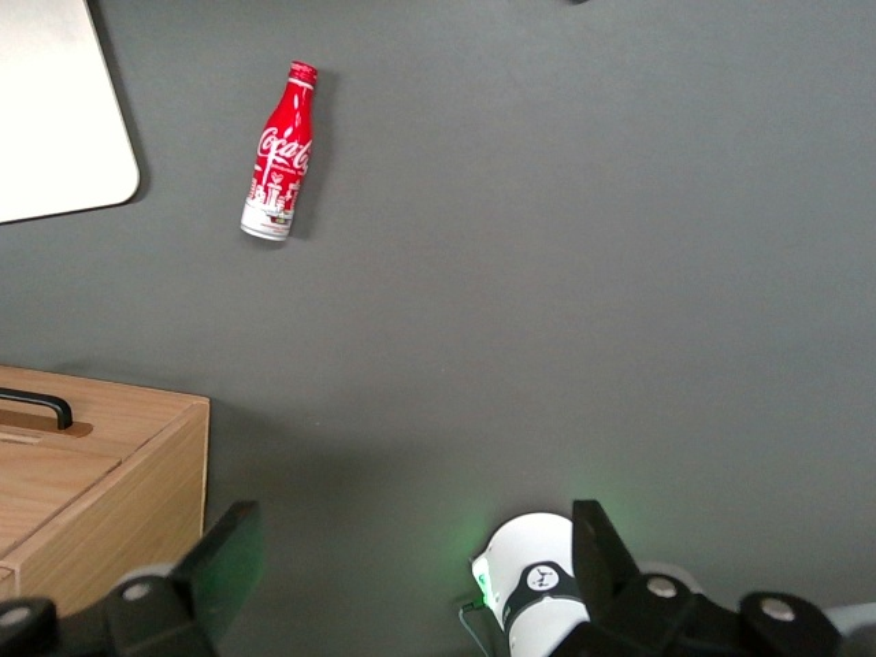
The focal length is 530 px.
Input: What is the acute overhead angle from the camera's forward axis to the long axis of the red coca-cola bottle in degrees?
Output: 20°
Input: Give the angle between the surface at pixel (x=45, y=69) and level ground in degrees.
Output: 1°
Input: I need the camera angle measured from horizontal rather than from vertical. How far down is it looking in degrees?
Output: 74°
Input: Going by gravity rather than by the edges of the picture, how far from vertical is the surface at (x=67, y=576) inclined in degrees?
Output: 1°
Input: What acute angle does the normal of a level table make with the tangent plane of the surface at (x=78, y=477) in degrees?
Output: 2°
